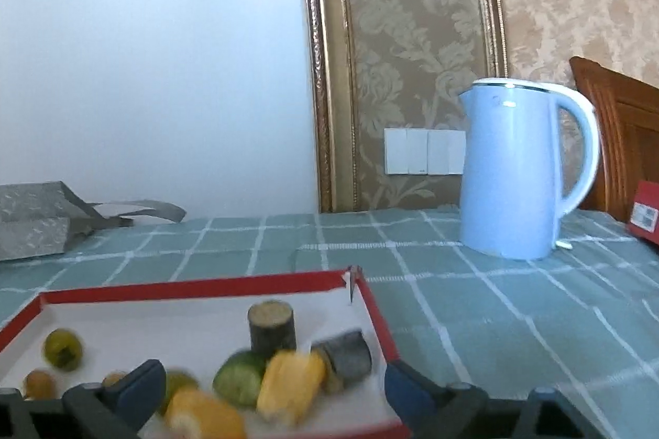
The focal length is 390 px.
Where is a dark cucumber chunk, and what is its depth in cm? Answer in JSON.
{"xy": [238, 378], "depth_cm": 23.4}
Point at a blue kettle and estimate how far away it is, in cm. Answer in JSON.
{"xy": [515, 203], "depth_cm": 42.1}
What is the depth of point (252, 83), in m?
0.73
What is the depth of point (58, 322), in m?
0.35
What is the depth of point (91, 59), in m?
0.71
